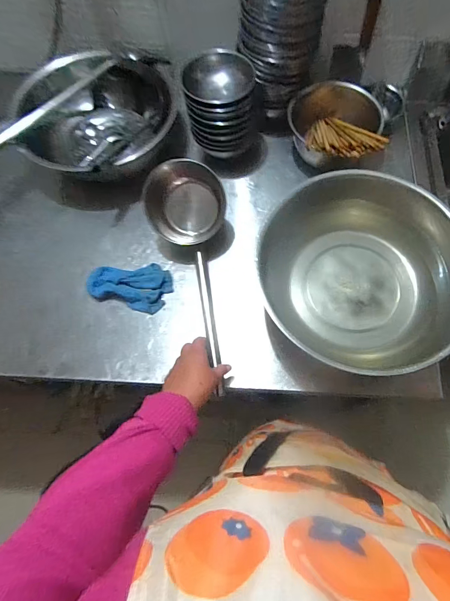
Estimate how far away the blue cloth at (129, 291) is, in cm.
67.7
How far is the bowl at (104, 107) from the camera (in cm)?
74.9
